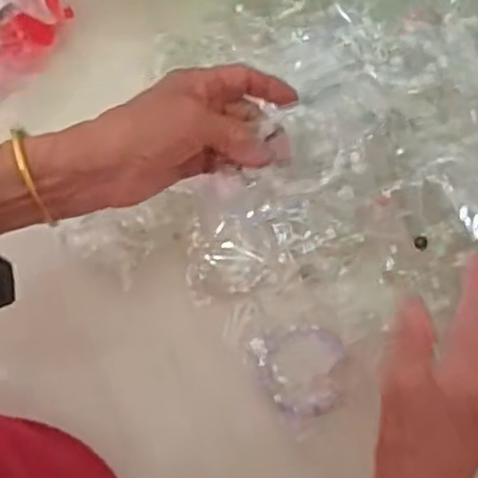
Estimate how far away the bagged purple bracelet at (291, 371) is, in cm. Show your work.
Endpoints: (249, 355), (346, 355)
Physical span ~ 6.7 cm
Span in pixels = 346 - 249 = 97 px
Focal length ~ 680 px
Depth = focal length * physical span / span in pixels = 680 * 6.7 / 97 = 47.0 cm
